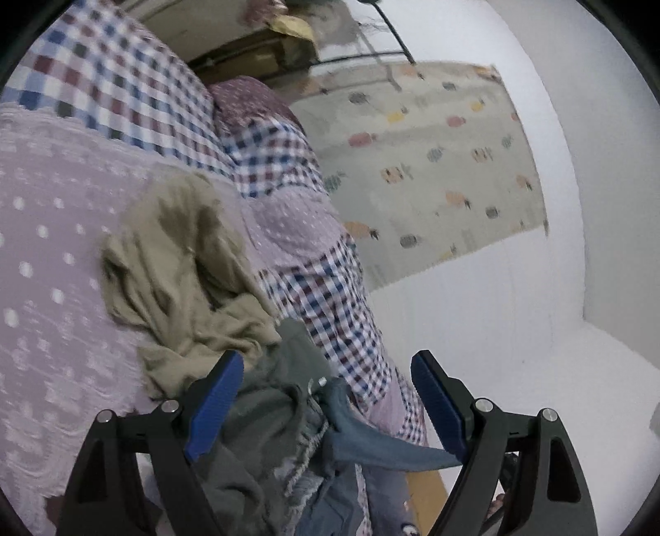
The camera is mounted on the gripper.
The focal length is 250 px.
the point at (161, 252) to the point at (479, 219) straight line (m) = 1.57
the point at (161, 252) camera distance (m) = 0.21
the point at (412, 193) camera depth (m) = 1.25
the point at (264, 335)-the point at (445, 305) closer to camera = point at (264, 335)
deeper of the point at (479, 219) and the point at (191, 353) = point at (479, 219)
